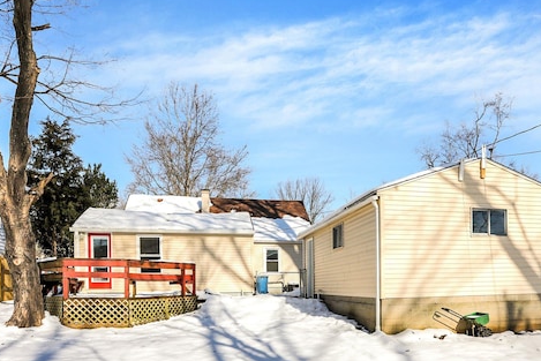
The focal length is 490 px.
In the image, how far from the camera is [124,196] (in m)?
42.7

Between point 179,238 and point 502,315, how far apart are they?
12453mm

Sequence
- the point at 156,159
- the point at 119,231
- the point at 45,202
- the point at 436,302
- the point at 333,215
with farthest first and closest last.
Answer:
the point at 156,159
the point at 45,202
the point at 119,231
the point at 333,215
the point at 436,302

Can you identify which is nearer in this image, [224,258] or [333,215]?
[333,215]

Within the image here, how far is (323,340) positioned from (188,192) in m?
25.0

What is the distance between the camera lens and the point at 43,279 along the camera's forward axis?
14.5 m

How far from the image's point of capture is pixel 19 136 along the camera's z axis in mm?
12039

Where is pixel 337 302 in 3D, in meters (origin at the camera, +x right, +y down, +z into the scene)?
(1.94, 3.54, 13.97)

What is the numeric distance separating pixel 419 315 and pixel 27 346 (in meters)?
8.11

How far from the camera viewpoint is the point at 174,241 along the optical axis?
64.4ft

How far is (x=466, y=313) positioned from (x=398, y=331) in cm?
178

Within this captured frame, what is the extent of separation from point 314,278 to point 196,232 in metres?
5.30

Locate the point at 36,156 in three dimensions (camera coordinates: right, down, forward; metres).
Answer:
(-13.40, -1.36, 29.27)

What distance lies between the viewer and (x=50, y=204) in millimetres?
28955

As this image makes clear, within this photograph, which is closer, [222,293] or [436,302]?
[436,302]

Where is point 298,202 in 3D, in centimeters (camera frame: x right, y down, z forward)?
(179, 141, 3120)

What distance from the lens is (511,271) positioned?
1141cm

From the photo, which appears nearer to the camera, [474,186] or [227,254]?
[474,186]

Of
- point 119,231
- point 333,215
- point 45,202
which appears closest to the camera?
point 333,215

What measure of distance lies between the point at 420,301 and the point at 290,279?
12083 millimetres

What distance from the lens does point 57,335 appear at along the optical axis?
11.0m

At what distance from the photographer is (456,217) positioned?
11.3 m

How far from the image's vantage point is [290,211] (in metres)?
29.9
